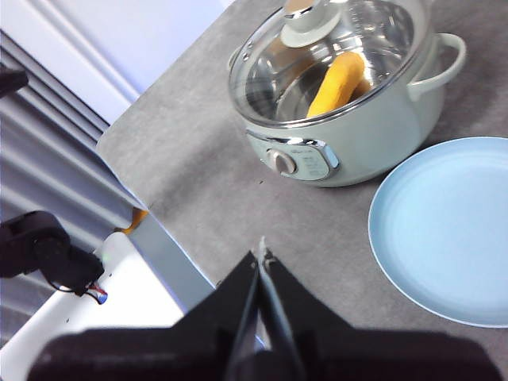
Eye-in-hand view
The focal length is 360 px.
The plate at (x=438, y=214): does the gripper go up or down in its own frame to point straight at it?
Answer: down
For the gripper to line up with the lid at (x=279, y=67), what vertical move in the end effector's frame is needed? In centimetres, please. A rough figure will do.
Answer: up 5
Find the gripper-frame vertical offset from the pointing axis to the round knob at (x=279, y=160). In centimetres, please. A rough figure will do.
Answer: down 5
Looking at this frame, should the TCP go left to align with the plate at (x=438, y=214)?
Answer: No
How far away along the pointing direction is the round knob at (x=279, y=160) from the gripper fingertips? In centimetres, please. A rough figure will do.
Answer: 28
